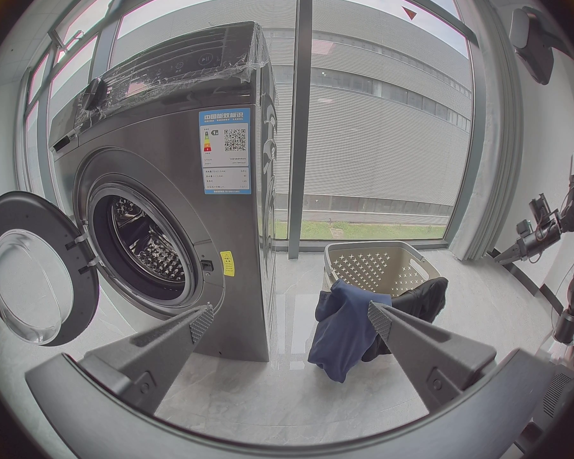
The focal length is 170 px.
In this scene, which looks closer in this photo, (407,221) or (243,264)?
(243,264)

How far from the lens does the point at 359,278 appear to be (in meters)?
0.67

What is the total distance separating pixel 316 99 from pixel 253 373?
1.27 m

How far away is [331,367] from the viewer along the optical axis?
1.283 ft

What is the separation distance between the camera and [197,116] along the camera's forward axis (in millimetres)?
164

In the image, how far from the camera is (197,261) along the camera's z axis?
0.917 feet

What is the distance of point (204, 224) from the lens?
0.783 ft

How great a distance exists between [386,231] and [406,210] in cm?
22.5

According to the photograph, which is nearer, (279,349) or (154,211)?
(154,211)

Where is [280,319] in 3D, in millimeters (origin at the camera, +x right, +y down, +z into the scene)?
(-27, 394, 677)

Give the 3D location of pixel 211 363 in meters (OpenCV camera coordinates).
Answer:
(-0.274, 0.490, 0.471)

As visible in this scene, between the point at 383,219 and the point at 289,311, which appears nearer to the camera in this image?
the point at 289,311

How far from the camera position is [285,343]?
0.57 m

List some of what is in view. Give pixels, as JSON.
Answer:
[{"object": "drum", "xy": [145, 247]}]

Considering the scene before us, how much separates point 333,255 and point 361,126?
2.524 feet

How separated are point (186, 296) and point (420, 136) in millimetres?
1437

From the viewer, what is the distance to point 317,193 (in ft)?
3.34

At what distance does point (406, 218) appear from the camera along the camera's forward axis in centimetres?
113.0
